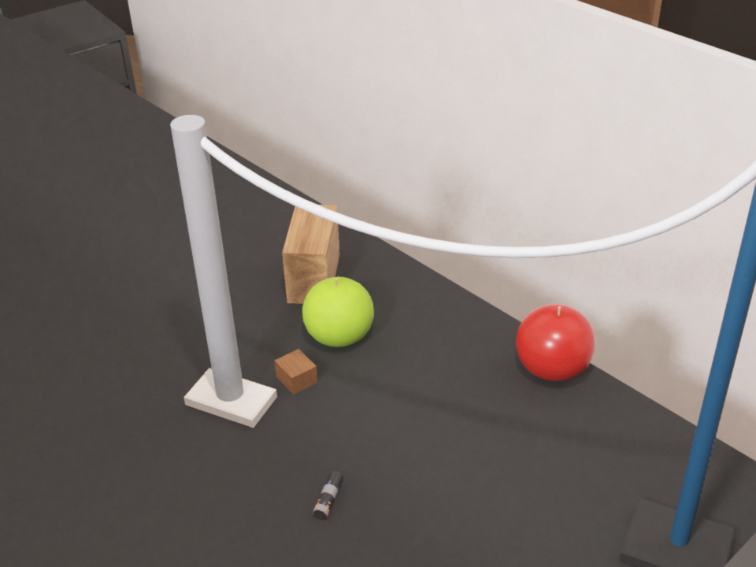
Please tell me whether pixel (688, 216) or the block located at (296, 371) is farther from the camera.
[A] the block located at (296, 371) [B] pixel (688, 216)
A

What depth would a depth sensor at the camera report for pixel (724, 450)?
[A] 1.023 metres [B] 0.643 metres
A

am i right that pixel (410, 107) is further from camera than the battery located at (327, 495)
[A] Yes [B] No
A

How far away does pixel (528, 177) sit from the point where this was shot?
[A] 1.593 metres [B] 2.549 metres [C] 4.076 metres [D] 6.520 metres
A

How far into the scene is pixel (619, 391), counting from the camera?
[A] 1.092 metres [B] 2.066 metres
A

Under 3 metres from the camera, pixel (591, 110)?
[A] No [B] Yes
B

